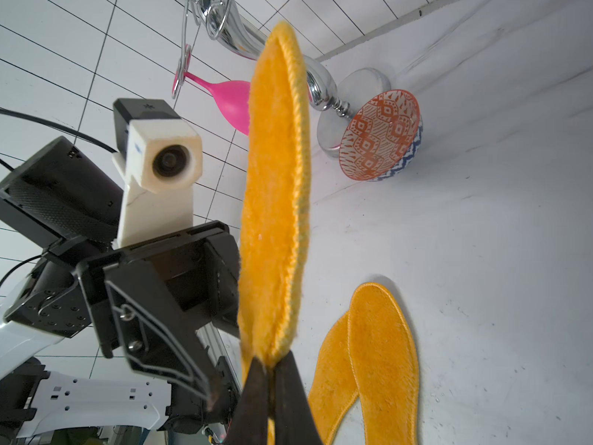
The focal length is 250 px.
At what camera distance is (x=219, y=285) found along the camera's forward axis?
0.528 feet

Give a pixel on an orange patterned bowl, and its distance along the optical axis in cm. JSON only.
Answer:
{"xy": [379, 134], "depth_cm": 38.6}

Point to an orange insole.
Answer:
[274,193]

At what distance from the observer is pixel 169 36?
1.916ft

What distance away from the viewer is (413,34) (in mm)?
414

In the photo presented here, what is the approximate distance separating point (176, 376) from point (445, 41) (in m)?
0.47

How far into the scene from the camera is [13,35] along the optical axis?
0.45m

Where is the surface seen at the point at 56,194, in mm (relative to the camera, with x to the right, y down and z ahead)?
(-166, -18, 156)

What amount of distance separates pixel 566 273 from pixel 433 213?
118 mm

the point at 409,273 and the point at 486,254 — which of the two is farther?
the point at 409,273

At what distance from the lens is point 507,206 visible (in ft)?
0.86

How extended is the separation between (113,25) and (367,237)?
2.257 ft

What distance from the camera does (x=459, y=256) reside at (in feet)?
0.92

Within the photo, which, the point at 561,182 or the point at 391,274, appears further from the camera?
the point at 391,274

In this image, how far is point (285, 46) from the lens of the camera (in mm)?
80

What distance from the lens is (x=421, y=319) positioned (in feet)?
0.96

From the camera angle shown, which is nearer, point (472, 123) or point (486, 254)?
point (486, 254)

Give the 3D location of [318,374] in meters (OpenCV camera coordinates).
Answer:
(0.030, 0.209, 0.371)

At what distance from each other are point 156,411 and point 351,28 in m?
0.78
